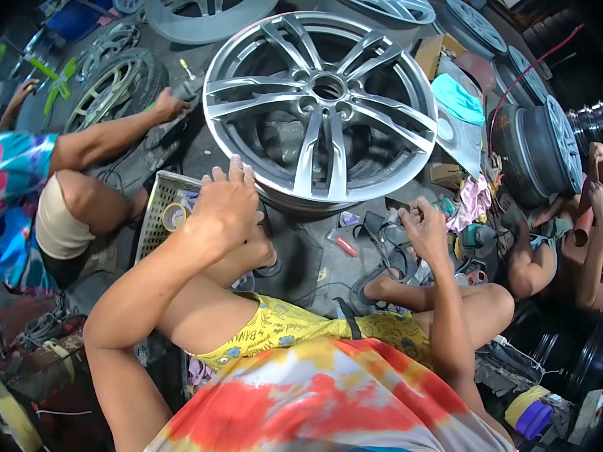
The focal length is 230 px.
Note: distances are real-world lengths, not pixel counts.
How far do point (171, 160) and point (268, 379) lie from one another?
0.80 metres

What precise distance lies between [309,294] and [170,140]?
0.76 meters

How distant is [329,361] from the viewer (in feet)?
0.89

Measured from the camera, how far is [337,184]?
1.252 feet

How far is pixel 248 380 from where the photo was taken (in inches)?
8.77

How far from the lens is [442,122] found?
59.8 cm

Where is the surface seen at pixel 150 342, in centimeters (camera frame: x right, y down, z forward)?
(-35.0, 26.7, 39.9)

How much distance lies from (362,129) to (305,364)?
2.458 feet

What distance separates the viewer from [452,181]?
2.274 ft

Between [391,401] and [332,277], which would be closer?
[391,401]

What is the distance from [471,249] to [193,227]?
39.51 inches

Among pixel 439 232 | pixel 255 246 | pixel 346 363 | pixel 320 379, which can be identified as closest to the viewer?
pixel 320 379

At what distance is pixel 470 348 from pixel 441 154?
64.6cm

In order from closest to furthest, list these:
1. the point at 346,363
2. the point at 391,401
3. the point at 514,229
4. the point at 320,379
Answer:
the point at 391,401 < the point at 320,379 < the point at 346,363 < the point at 514,229

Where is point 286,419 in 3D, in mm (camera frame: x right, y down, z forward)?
(-13, 181, 161)

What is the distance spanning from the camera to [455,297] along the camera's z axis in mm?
327

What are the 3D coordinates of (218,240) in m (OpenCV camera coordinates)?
(-0.082, 0.015, 0.221)

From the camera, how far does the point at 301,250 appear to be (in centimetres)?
73.5

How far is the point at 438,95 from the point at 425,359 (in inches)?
31.49

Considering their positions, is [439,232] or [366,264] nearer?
[439,232]

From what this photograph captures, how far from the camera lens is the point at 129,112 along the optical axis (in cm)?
54.3

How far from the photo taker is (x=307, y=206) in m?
0.63
